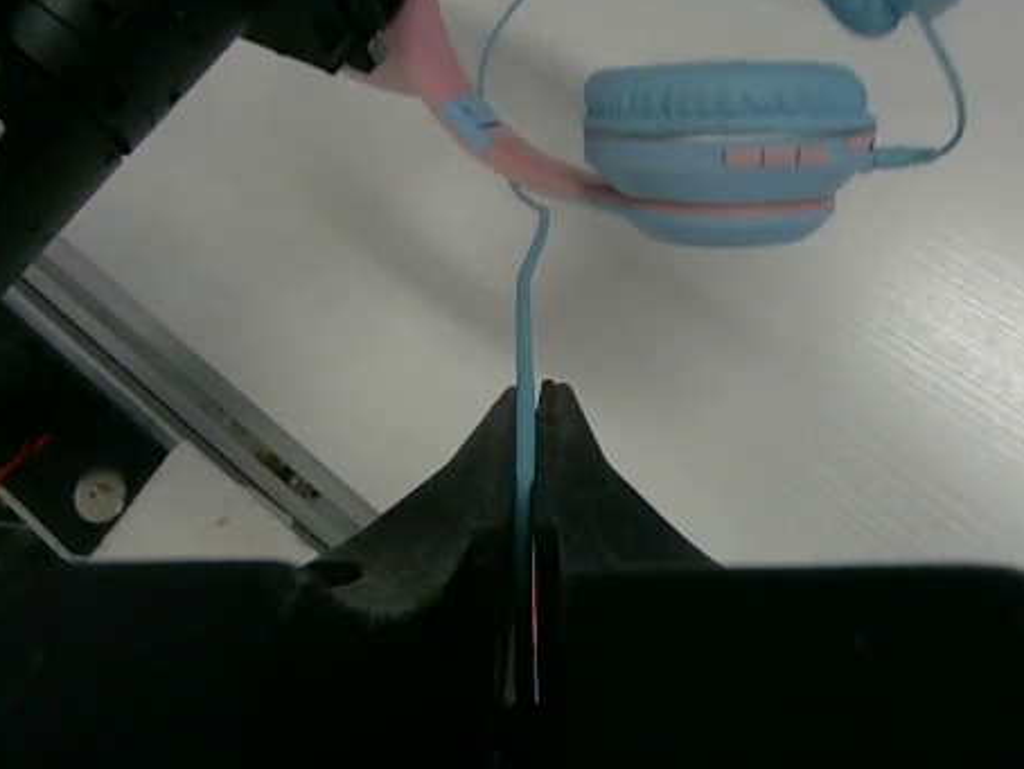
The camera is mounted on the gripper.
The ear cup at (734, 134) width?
4.0 centimeters
